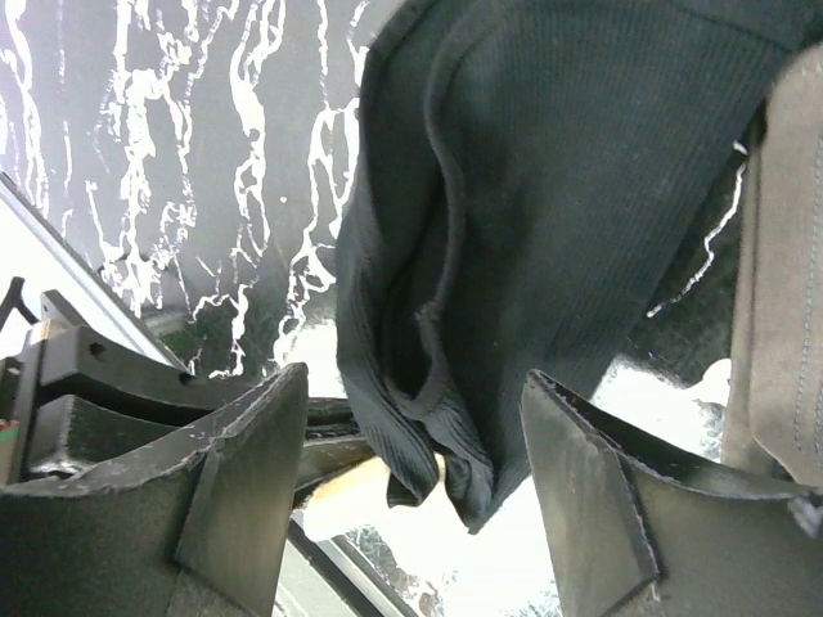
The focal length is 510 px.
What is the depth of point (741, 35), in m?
0.116
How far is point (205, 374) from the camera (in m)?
0.307
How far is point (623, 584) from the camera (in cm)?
7.6
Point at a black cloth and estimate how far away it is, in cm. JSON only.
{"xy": [547, 140], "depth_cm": 14.4}
